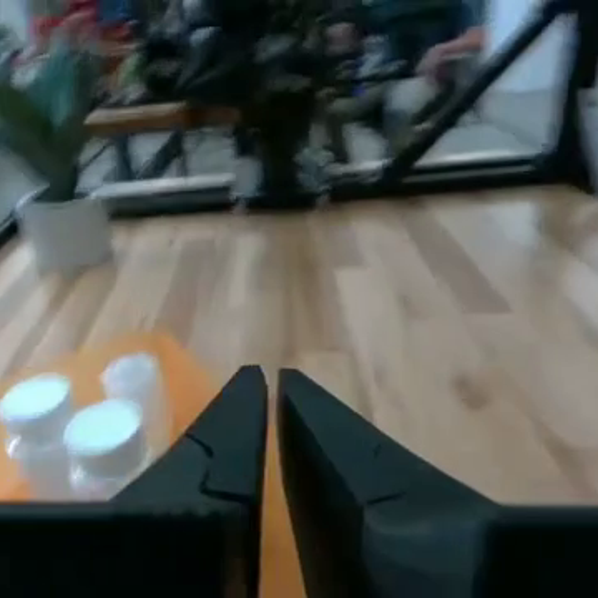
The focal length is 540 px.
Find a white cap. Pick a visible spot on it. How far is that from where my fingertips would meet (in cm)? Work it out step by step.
Where the fingertips would meet: pixel (276, 398), depth ≈ 11.0 cm
White cap: pixel (107, 447), depth ≈ 22.2 cm
Forward = object depth - fingertip depth = 22.2 - 11.0 = 11.2 cm
Right of the fingertips ≈ -6.0 cm
Down from the fingertips ≈ 4.0 cm
Straight-line distance = √(forward² + right² + down²) = √(11.2² + (-6.0)² + 4.0²) = 13.3 cm
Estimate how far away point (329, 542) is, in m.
0.07
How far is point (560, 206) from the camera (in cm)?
58.1
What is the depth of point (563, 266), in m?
0.47
